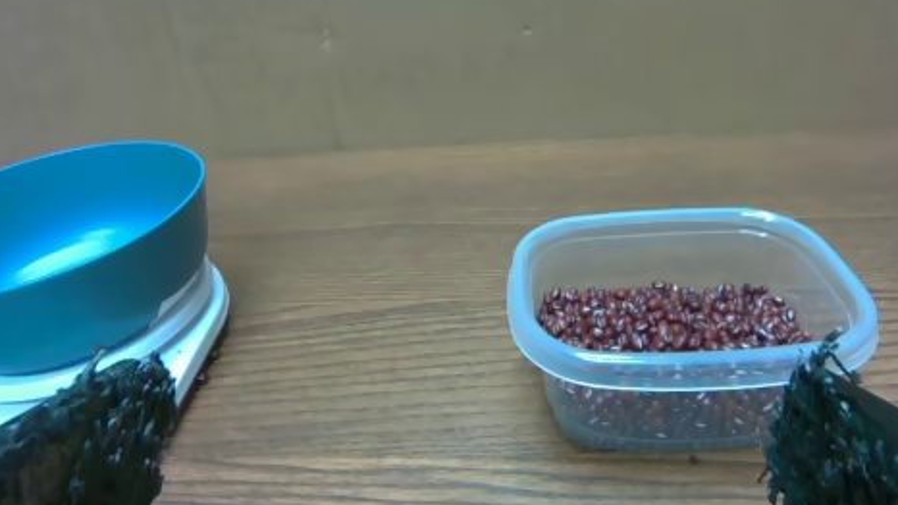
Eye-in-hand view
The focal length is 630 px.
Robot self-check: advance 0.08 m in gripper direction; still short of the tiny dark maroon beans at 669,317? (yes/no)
Yes
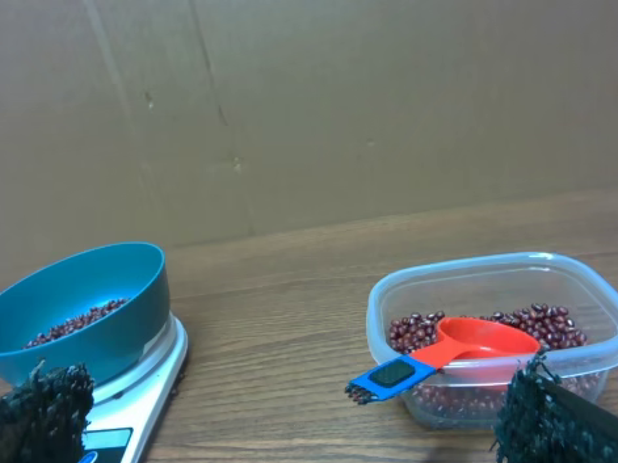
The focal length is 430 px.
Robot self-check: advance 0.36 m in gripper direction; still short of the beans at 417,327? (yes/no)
No
